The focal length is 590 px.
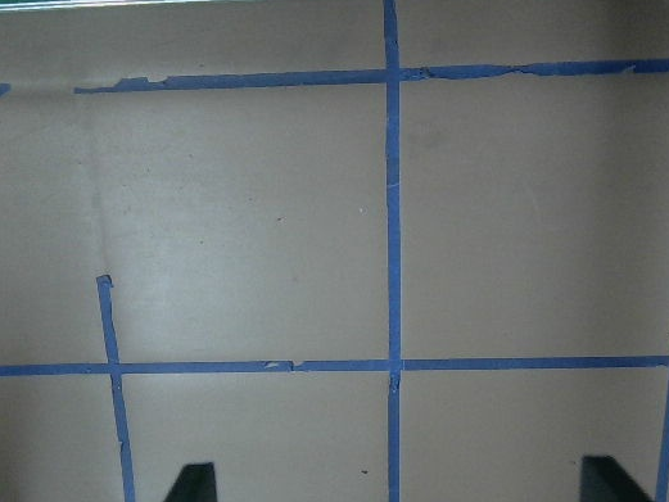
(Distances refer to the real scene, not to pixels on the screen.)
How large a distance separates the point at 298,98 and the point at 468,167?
0.474ft

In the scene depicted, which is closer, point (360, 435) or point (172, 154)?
point (172, 154)

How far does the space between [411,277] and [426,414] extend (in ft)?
0.414

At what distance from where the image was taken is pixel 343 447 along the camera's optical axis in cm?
53.4

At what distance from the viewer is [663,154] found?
1.502ft

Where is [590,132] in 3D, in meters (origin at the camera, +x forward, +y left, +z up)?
(0.458, -0.199, 0.092)

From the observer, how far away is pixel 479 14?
444mm

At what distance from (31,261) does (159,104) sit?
176mm

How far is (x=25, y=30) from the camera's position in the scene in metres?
0.467

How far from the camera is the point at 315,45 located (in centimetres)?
45.6

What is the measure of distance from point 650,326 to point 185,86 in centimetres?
42.8

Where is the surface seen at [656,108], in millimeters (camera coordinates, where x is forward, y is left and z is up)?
(450, -249, 110)

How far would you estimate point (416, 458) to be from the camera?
532 mm

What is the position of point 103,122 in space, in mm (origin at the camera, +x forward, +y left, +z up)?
(480, 184, 102)

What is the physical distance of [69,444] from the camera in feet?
1.808

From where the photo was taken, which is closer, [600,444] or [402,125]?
[402,125]

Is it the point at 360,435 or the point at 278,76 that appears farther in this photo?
the point at 360,435

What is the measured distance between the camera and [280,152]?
1.565 feet

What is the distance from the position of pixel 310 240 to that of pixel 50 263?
22.2 centimetres

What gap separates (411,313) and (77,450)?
33.2 cm

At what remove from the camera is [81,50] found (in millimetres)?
468
